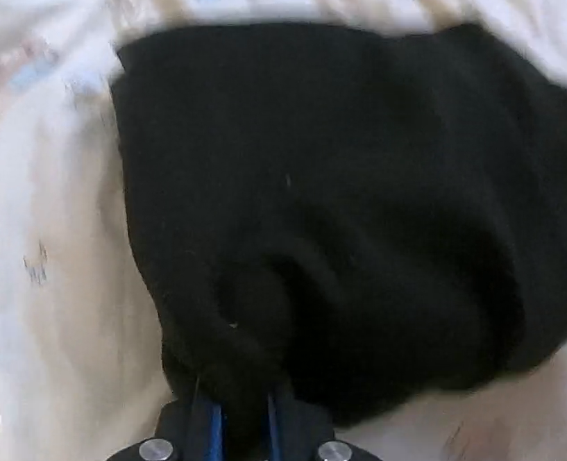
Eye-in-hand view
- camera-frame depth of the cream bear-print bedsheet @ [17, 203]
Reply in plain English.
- From the lens, the cream bear-print bedsheet @ [17, 203] is about 201 mm away.
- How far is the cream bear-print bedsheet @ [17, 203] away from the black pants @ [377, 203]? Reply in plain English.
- Straight-line distance, the cream bear-print bedsheet @ [17, 203] to the black pants @ [377, 203]: 185 mm.
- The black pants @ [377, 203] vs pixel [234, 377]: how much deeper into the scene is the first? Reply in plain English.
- How much farther the black pants @ [377, 203] is than pixel [234, 377] from the camera: 56 mm.
